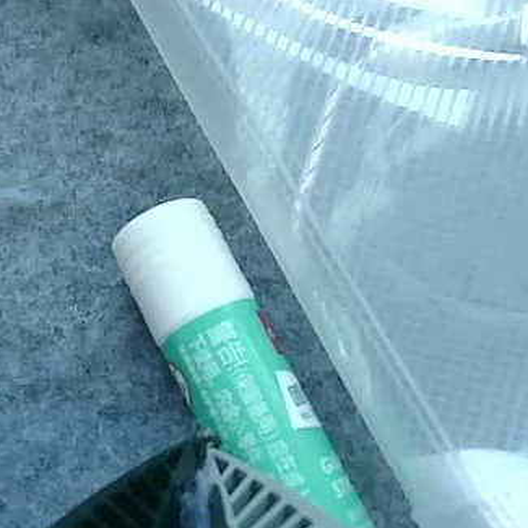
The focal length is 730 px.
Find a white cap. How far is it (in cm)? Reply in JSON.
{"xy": [182, 268], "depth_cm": 13.3}
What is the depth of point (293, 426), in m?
0.13
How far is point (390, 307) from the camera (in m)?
0.14
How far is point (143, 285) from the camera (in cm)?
13.5
